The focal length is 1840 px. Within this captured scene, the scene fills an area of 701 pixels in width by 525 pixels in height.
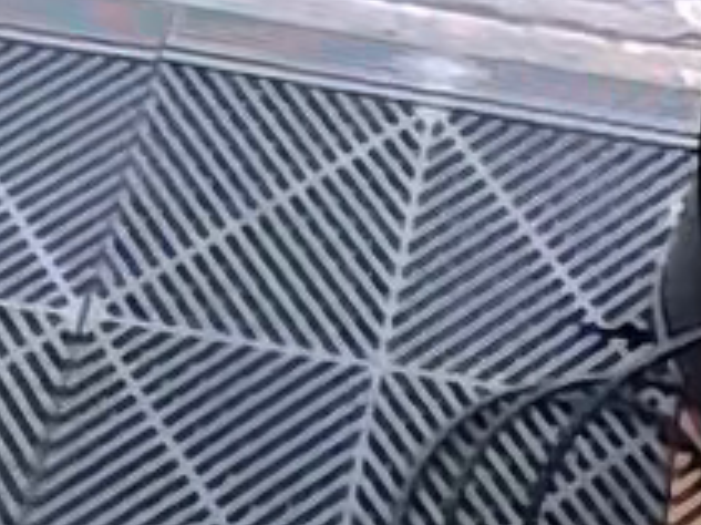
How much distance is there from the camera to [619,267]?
1216 millimetres

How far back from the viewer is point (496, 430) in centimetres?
117.0

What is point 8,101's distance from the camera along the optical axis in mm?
1314

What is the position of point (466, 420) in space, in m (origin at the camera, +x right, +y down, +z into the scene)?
(0.074, 0.100, 1.175)

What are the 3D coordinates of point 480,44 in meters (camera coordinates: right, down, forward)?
(0.093, -0.155, 1.307)

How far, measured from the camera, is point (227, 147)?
1279 millimetres

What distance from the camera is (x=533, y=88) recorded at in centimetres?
127.9

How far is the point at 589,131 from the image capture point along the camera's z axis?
4.108ft

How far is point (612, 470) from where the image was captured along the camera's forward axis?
1.157 m

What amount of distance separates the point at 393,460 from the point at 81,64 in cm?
37.6

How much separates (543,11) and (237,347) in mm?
335

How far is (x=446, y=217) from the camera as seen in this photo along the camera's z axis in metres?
1.239

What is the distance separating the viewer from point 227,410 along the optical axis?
47.15 inches

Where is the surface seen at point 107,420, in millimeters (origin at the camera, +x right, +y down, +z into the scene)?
(-154, 100, 1207)
